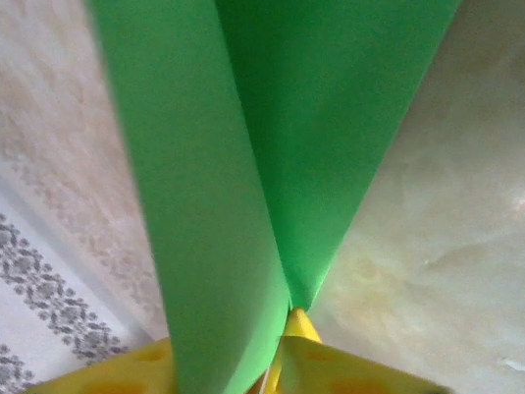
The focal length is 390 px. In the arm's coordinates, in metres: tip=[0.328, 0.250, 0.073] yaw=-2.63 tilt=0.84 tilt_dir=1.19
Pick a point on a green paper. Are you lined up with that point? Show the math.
Green paper: pixel (333, 47)
Where the gripper would land, going straight down: (348, 220)
Error right in the picture ≈ -0.020 m
Error up in the picture ≈ 0.047 m
Picture right, in the arm's axes = (cos(yaw), sin(yaw)) = (cos(-2.63), sin(-2.63)) = (-0.872, -0.490)
Picture up, in the arm's axes = (-sin(yaw), cos(yaw)) = (0.490, -0.872)
Move = error right × picture right + error up × picture up = -0.020 × (-0.872, -0.490) + 0.047 × (0.490, -0.872) = (0.040, -0.031) m
Goal = tip + move = (0.328, 0.250) + (0.040, -0.031) = (0.368, 0.219) m
Length of the move = √(0.040² + (-0.031)²) = 0.051 m
Lined up (within 0.02 m)? 0.051 ≥ 0.02, so no
